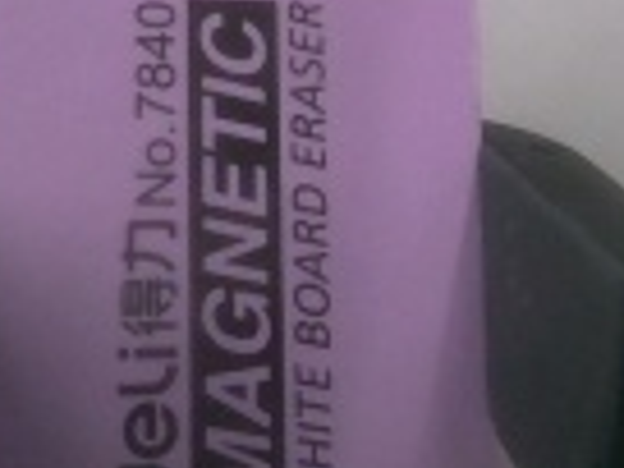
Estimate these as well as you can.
Give a pixel on a purple eraser, and its distance along the optical axis in metres. (Use 'can't see it' if it's out of view.)
<213, 181>, 0.080 meters
If I'm looking through this camera, how far away is the spot at <295, 231>?
0.083 meters
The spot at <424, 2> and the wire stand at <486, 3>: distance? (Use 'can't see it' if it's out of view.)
can't see it
